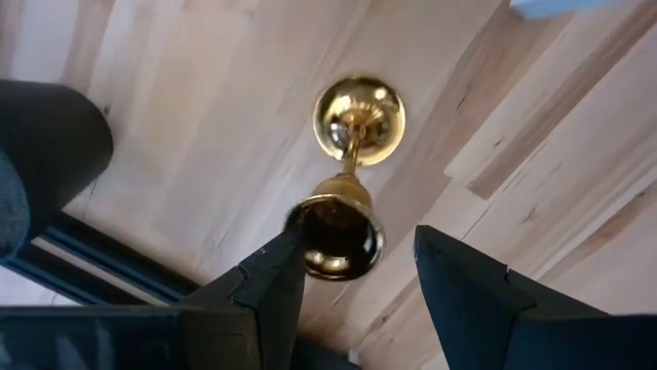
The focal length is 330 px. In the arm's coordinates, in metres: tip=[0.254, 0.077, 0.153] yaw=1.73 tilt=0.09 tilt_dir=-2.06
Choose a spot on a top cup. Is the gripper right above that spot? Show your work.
Top cup: pixel (334, 238)
Where the gripper would land: (361, 240)
Error right in the picture ≈ -0.009 m
Error up in the picture ≈ -0.001 m
Picture right, in the arm's axes = (cos(yaw), sin(yaw)) = (cos(1.73), sin(1.73)) = (-0.159, 0.987)
Picture up, in the arm's axes = (-sin(yaw), cos(yaw)) = (-0.987, -0.159)
Move = error right · picture right + error up · picture up = -0.009 · (-0.159, 0.987) + (-0.001) · (-0.987, -0.159) = (0.002, -0.009) m
Target = tip + move = (0.254, 0.077) + (0.002, -0.009) = (0.256, 0.068) m
Length of the move = √(0.002² + (-0.009)²) = 0.009 m
Lined up (within 0.02 m)? 0.009 < 0.02, so yes
